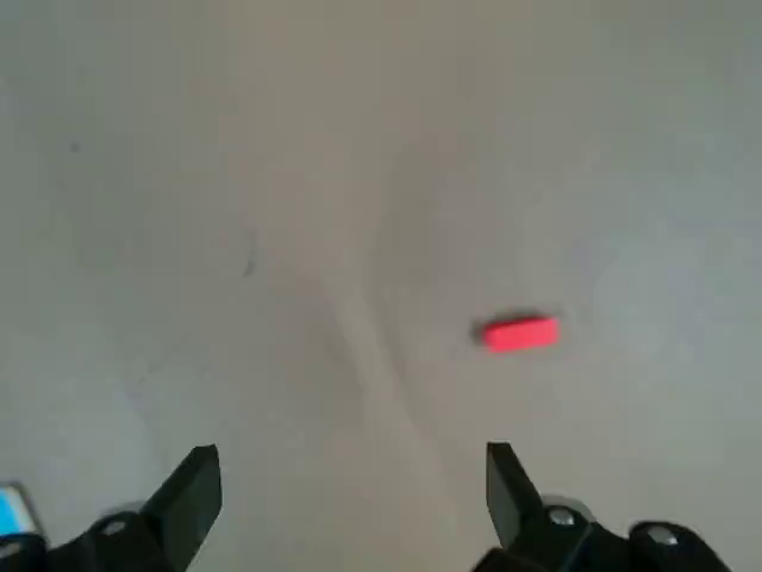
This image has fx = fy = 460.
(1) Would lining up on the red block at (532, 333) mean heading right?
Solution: yes
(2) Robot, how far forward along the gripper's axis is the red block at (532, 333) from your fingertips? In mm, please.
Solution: ~61 millimetres
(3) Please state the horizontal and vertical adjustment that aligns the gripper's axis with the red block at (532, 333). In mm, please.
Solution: right: 78 millimetres and up: 27 millimetres
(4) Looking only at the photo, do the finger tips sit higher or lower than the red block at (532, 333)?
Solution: lower
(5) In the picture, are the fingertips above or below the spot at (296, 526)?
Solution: above
